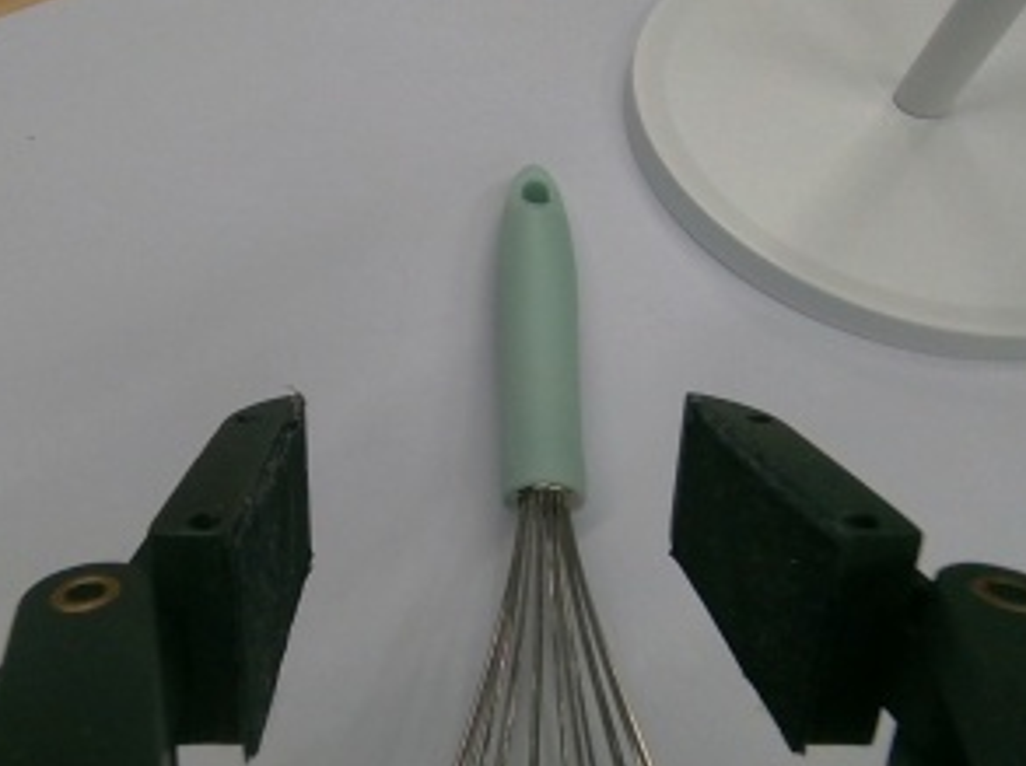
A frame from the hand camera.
What would you say the width of the handle located at (541, 278) is, in centimeters? Leave out the unit.
2.1
From this vantage point, how far off is the handle located at (541, 278), in centimeters? Leave out the unit.
22.1
